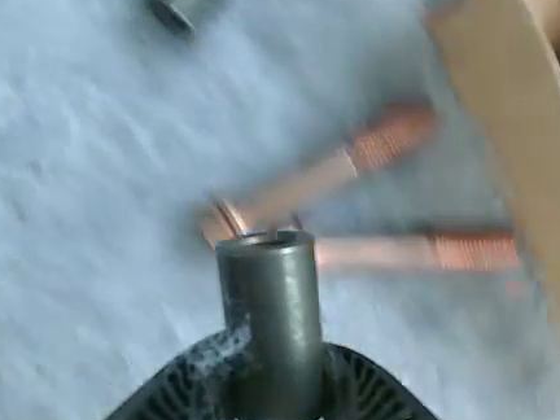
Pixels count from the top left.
What's the z-distance of the sleeve at column 270, row 297 from the camera in millimetres?
Answer: About 104 millimeters.
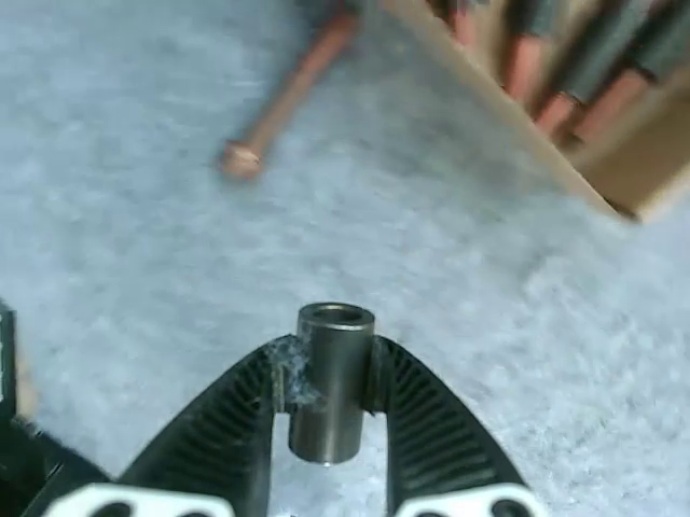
What's the z-distance of the dark metal sleeve at column 331, row 388 from the camera in millimetres?
Answer: About 111 millimeters.
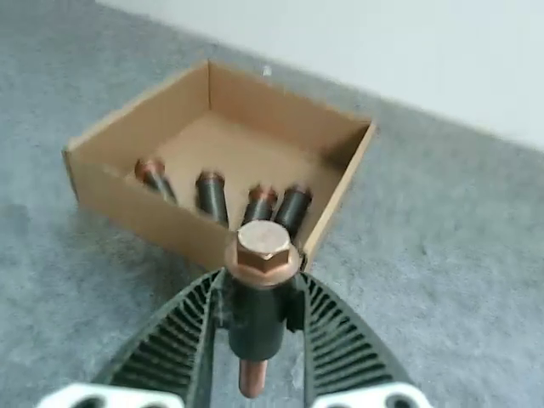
What's the z-distance of the pale wall at column 408, row 50 from the camera in millimetres?
Answer: About 400 millimeters.
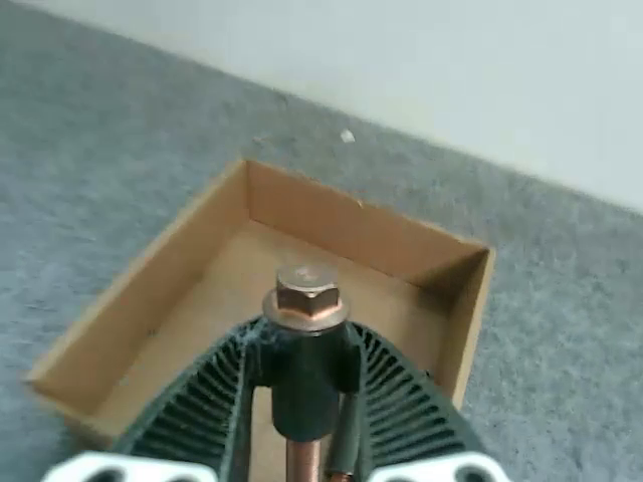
What's the z-distance of the sleeved bolt at column 304, row 297 from the camera in millimetres?
Answer: About 100 millimeters.
